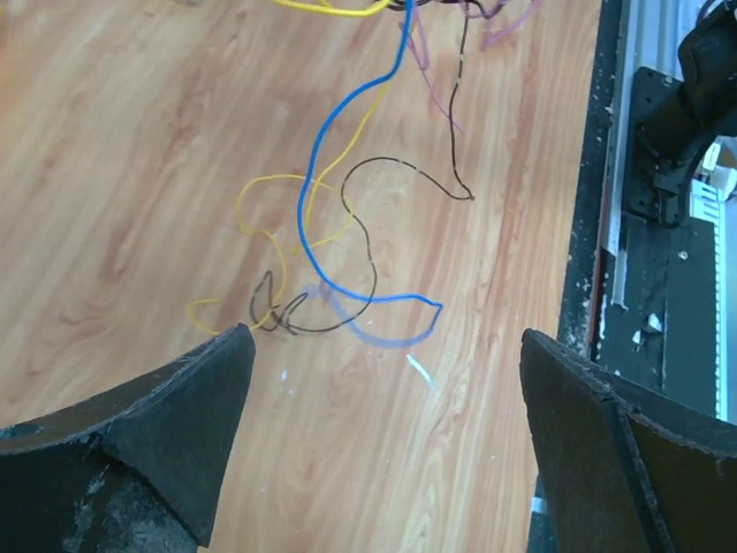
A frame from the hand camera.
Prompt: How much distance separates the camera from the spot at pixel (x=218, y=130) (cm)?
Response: 44.2 centimetres.

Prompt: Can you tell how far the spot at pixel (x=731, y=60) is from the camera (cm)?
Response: 39.2 centimetres.

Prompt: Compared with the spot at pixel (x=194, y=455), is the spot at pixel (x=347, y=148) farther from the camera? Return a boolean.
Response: True

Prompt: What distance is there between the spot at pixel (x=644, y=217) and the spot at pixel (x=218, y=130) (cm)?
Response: 41.7 centimetres.

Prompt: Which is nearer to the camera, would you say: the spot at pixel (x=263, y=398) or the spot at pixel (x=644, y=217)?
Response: The spot at pixel (x=263, y=398).

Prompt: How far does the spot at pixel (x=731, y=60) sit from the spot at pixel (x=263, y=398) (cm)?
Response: 46.0 centimetres.

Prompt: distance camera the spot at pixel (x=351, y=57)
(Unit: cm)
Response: 50.0 centimetres.

